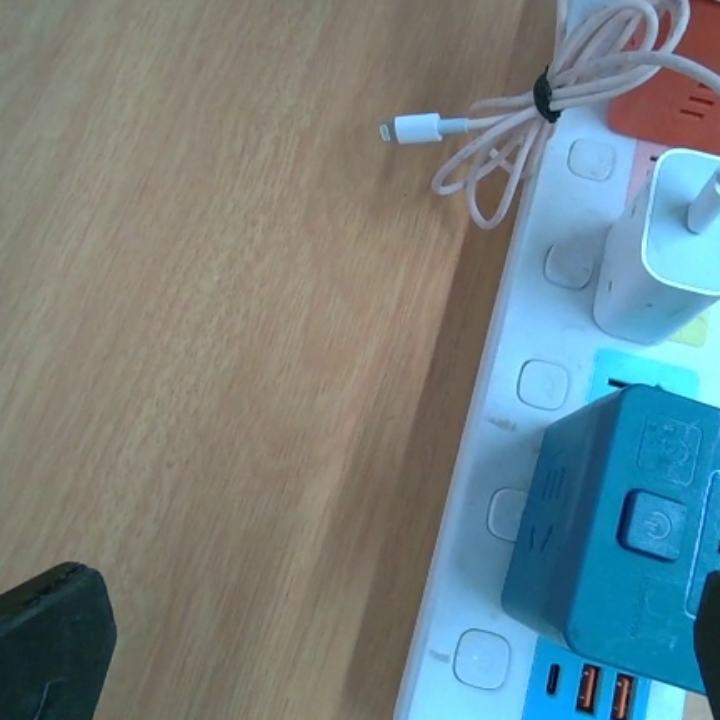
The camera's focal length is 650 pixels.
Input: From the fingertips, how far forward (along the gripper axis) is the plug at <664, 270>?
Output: 9.5 cm
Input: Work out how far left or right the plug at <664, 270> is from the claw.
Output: Right by 6.7 cm
